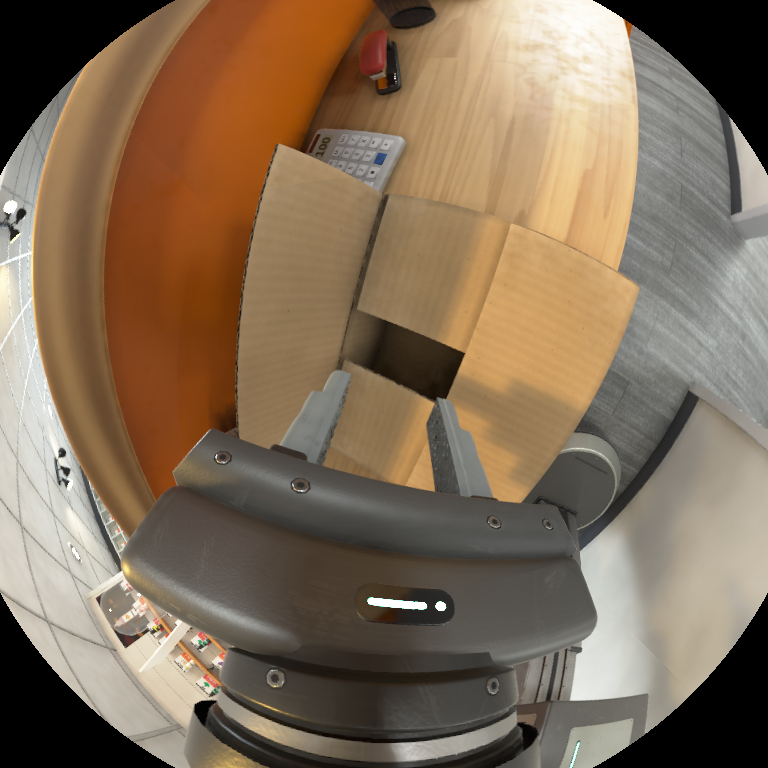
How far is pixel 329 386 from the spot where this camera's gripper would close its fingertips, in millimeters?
41

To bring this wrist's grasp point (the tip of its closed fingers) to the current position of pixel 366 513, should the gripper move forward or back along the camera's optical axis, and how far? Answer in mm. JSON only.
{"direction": "back", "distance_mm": 98}

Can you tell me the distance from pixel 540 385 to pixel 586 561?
5.157 feet

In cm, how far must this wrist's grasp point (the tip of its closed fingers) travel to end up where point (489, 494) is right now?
8.1

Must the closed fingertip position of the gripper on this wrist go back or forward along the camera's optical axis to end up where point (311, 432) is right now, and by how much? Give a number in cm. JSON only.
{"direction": "back", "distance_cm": 6.1}

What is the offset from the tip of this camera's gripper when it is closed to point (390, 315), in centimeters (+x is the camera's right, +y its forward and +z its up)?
(0.2, 6.2, 6.6)

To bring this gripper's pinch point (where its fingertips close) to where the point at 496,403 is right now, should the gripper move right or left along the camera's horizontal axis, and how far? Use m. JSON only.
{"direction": "right", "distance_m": 0.083}

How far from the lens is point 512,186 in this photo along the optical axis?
200 mm

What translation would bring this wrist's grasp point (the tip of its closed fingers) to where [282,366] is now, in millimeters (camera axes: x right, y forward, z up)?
(-81, 37, 22)

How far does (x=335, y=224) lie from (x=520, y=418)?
0.199 m

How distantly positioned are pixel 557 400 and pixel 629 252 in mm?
1191

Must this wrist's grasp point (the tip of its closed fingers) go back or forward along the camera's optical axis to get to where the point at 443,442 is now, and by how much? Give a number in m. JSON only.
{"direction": "back", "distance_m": 0.036}

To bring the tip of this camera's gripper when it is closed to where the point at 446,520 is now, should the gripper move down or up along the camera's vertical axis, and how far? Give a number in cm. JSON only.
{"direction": "down", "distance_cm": 2.4}

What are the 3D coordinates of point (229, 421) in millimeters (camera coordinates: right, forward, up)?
(-296, 442, -72)

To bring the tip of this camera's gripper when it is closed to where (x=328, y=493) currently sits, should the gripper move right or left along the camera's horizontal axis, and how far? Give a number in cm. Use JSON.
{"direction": "left", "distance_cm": 1.6}

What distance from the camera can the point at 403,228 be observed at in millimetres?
186

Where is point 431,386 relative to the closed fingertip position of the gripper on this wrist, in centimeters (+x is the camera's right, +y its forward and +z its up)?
(5.2, 15.5, 0.6)

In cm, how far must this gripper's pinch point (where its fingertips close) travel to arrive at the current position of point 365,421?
11.1

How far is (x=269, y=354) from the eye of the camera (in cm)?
17.3

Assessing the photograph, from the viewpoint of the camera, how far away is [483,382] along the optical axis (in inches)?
7.49
